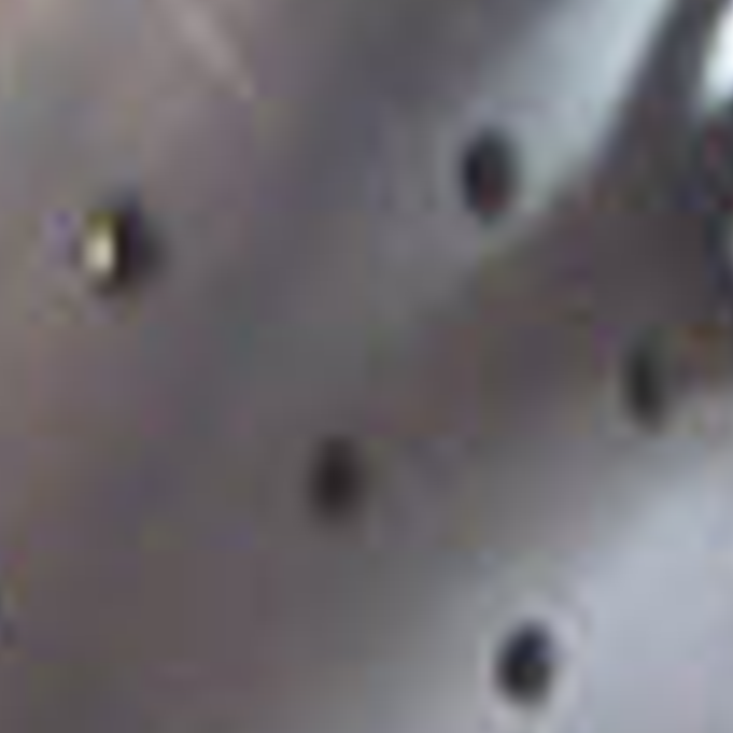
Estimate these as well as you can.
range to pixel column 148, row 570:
0.119 meters
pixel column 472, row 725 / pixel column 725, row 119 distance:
0.052 meters
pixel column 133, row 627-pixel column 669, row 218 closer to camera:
pixel column 133, row 627
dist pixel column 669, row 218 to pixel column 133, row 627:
0.061 meters
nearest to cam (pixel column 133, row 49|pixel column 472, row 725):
pixel column 133, row 49
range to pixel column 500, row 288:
0.134 meters
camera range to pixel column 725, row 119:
0.146 meters
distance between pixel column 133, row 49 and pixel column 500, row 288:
0.038 meters
